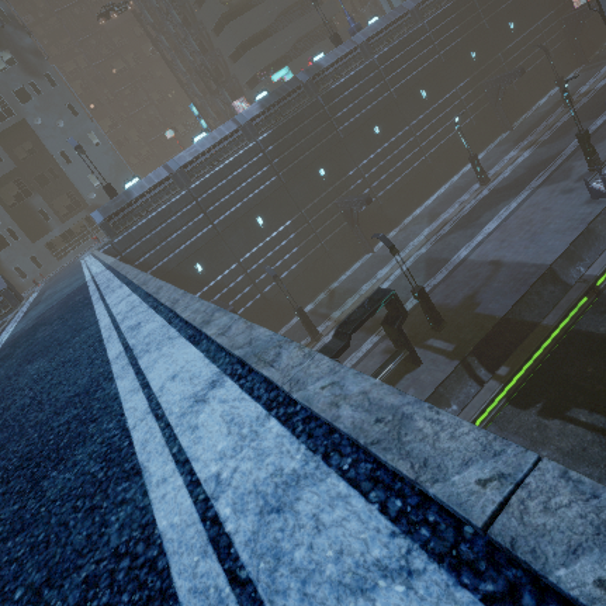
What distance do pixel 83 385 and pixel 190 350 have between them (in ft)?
5.08

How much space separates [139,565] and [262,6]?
1917 inches

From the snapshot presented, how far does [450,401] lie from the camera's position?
20.1 m

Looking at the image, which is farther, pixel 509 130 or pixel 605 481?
pixel 509 130

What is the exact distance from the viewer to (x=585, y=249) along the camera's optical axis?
23.2 metres

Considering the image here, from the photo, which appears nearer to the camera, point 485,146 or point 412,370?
point 412,370

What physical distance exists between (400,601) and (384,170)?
36.2m

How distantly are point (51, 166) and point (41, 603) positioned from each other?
46.7 meters

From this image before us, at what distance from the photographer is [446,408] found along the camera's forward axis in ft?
65.5

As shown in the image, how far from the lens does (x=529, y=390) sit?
62.8ft

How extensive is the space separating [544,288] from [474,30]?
27524 mm

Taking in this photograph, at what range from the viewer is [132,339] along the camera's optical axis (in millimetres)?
4849

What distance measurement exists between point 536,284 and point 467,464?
23.3 metres

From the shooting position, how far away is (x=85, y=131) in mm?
36925

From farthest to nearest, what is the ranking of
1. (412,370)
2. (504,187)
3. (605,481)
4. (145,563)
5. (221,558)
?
(504,187), (412,370), (605,481), (145,563), (221,558)

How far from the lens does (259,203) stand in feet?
101

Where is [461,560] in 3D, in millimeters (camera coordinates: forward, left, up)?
(1345, -412, -676)

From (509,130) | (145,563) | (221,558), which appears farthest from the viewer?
(509,130)

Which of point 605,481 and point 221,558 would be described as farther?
point 605,481

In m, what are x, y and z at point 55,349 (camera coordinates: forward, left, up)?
(6.91, 3.97, -0.72)

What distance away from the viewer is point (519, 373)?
19.7 m

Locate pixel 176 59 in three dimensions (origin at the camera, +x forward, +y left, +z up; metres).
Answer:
(46.58, 14.26, 27.41)

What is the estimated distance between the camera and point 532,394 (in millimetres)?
18928
